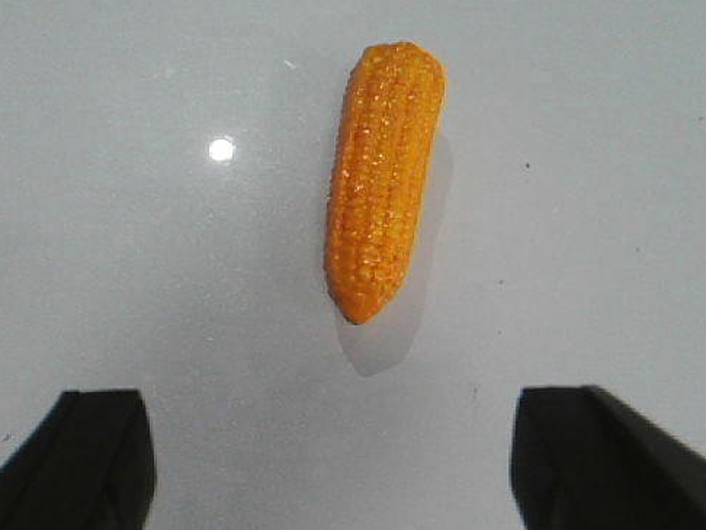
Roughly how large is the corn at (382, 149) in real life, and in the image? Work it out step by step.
True size ≈ 13.4 cm
Endpoints: (348, 320), (404, 42)
Apparent size = √((404 − 348)² + (320 − 42)²) = 284 px
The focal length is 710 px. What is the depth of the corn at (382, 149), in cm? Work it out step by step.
Depth = focal length × true size / apparent size = 710 × 13.4 / 284 = 33.5 cm
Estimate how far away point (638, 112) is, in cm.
37.2
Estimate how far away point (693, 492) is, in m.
0.08
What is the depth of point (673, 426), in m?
0.31
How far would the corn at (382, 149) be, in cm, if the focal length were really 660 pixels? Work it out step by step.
Depth = focal length × true size / apparent size = 660 × 13.4 / 284 = 31.1 cm
